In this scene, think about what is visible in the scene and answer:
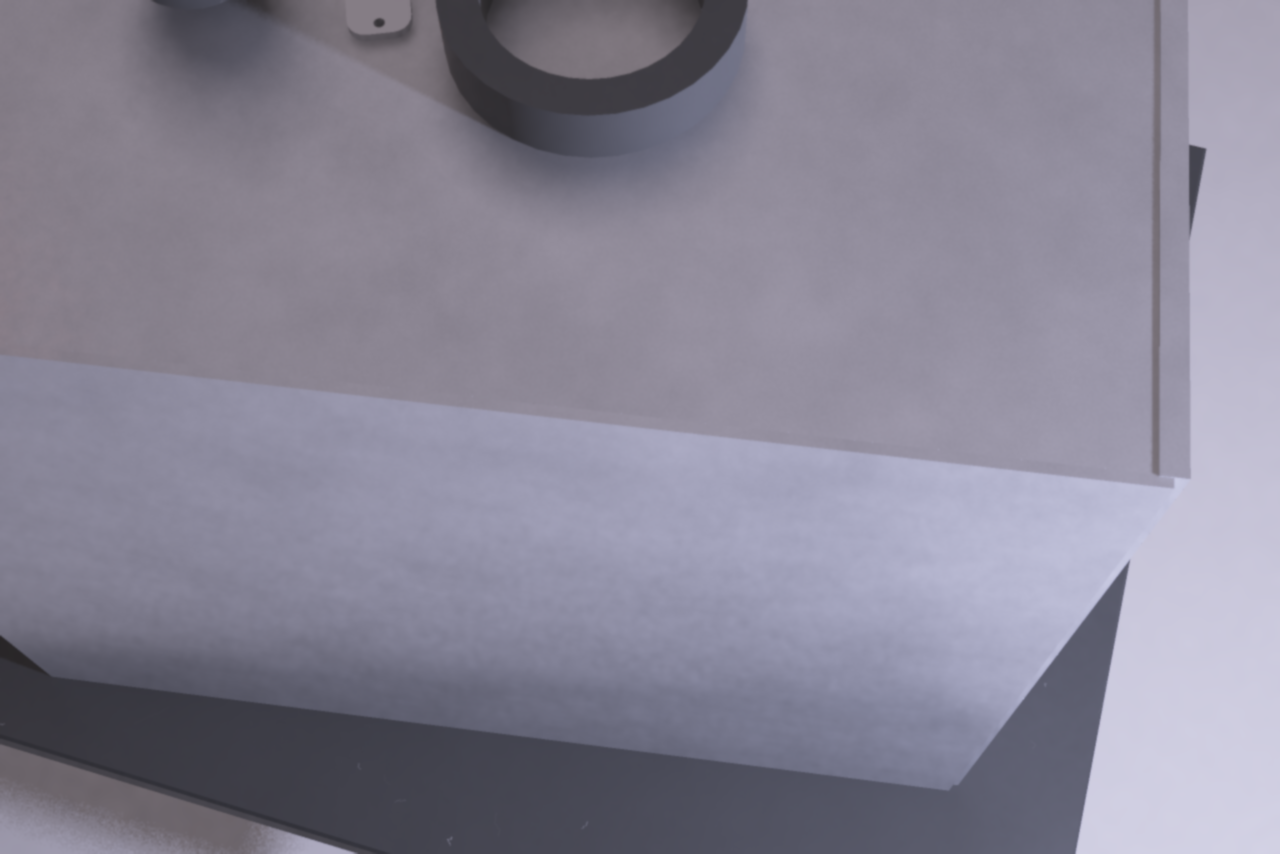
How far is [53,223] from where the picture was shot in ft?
1.779

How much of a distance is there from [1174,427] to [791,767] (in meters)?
0.435

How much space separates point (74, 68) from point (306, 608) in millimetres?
269

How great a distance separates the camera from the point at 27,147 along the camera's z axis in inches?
21.84

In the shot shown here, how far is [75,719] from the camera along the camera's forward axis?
0.916m

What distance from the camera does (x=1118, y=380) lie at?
514mm

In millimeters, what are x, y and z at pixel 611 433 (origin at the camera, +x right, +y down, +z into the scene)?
(-9, 2, 516)

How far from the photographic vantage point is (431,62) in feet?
1.860

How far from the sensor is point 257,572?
27.46 inches

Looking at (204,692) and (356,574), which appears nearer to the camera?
(356,574)

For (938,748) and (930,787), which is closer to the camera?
(938,748)

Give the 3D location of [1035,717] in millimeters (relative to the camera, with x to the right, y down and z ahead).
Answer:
(218, 160, 909)

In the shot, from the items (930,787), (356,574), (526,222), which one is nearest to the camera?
(526,222)

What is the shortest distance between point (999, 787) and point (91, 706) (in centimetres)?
50.1

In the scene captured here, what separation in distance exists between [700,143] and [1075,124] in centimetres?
12.6

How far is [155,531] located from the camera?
2.182 ft

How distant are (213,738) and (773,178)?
0.524 metres

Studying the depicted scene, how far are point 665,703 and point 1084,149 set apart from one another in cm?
36.8

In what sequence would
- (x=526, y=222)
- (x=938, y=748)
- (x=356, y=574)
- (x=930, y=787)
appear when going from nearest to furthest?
(x=526, y=222), (x=356, y=574), (x=938, y=748), (x=930, y=787)

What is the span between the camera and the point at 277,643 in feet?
2.618

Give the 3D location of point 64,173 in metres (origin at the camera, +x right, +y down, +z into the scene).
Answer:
(-0.192, -0.084, 0.550)

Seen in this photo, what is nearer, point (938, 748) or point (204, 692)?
point (938, 748)

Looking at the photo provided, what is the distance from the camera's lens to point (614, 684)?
0.786 metres
